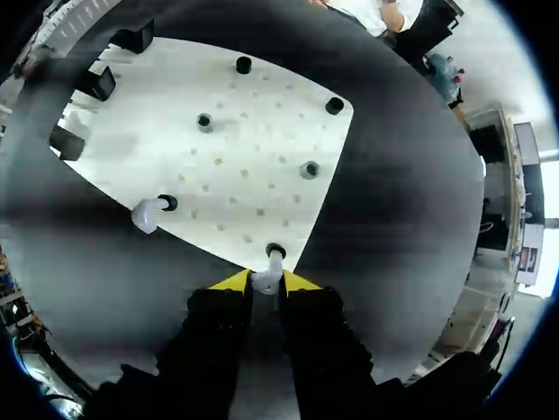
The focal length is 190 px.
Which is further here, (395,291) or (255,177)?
(395,291)

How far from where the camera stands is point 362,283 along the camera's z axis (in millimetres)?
155

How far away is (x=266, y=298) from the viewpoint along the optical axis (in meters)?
0.137

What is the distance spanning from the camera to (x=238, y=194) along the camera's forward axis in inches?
4.95

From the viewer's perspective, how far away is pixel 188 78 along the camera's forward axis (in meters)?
0.115

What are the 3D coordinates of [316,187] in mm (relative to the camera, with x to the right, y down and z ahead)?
(27, -17, 137)

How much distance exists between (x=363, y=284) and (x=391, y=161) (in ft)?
0.391

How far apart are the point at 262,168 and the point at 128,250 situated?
4.92 inches

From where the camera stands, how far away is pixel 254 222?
12.8 centimetres

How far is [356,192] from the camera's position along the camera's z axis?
0.494 feet

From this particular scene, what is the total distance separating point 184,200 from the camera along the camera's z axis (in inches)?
4.67

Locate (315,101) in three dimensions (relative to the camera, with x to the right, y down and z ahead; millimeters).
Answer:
(30, -88, 136)

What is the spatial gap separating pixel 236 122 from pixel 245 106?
0.015 m

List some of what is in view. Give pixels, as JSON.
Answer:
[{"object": "earbud", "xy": [273, 267]}]

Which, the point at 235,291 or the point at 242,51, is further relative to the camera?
the point at 242,51

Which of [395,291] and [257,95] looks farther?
[395,291]

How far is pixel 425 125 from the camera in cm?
17.5

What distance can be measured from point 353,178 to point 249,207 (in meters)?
0.088
